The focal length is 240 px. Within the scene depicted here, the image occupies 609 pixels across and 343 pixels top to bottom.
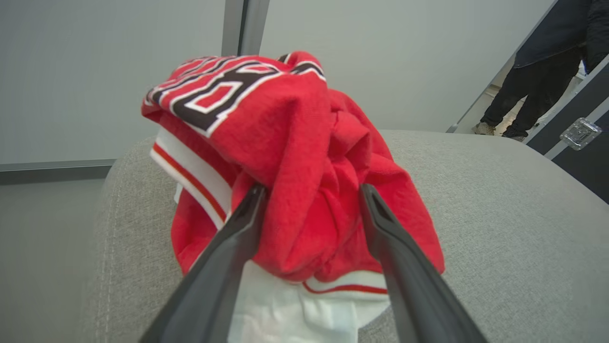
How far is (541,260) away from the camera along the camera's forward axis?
26.6 centimetres

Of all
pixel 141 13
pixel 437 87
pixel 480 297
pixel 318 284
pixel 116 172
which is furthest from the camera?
pixel 437 87

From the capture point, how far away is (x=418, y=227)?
0.398 ft

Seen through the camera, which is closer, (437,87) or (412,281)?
(412,281)

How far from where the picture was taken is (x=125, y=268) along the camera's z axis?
0.170m

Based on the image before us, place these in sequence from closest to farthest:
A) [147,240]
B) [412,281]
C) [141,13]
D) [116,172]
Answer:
[412,281], [147,240], [116,172], [141,13]

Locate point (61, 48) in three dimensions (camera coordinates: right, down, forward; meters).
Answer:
(-0.400, -0.201, 0.358)

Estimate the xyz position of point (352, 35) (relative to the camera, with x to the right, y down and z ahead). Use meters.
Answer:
(0.113, -0.318, 0.544)

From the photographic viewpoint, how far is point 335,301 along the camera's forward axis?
112 mm

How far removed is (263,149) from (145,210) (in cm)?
17.4

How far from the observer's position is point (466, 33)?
666mm

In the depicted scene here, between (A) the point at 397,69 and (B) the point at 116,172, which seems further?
(A) the point at 397,69

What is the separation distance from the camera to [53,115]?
0.416 metres

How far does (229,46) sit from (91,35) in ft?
0.740

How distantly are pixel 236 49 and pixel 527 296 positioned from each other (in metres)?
0.580

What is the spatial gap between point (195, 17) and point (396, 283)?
51.1 centimetres

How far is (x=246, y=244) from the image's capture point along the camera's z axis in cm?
7.8

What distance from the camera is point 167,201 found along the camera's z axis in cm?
20.6

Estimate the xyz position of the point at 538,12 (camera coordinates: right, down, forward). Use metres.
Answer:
(0.766, -0.518, 0.709)

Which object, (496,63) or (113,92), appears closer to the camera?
(113,92)

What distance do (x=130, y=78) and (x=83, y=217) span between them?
0.319 m

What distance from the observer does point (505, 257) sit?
0.821 feet

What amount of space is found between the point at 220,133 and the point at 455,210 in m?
0.303
